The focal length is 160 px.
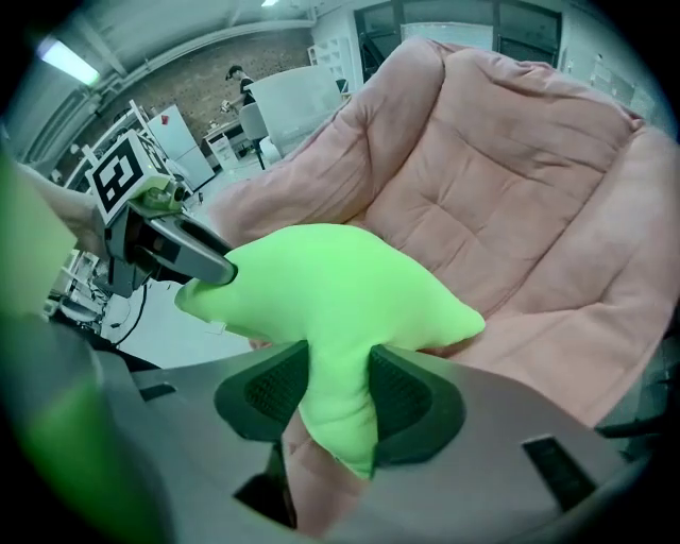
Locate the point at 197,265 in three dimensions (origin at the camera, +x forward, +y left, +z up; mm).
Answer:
(120, 136, 2)

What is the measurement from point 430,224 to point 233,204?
1.368 feet

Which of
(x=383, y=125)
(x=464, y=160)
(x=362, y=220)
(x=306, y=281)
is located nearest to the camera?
(x=306, y=281)

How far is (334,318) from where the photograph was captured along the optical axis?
121 mm

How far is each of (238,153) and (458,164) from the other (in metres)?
3.592

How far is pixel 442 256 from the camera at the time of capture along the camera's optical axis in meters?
0.288

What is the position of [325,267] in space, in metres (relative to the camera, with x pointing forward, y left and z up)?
(0.136, 0.014, 0.000)

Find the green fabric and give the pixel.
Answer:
(338, 388)

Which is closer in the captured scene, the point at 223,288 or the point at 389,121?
the point at 223,288

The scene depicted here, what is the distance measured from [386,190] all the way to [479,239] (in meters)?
0.234

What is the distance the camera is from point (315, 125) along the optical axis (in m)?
0.723

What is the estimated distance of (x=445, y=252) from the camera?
11.29 inches

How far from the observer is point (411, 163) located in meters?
0.313

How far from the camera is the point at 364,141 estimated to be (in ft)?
1.003

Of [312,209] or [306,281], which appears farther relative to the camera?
[312,209]

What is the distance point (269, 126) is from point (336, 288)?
93.5cm

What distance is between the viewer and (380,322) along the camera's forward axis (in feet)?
0.399

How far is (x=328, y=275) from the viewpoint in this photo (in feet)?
0.437
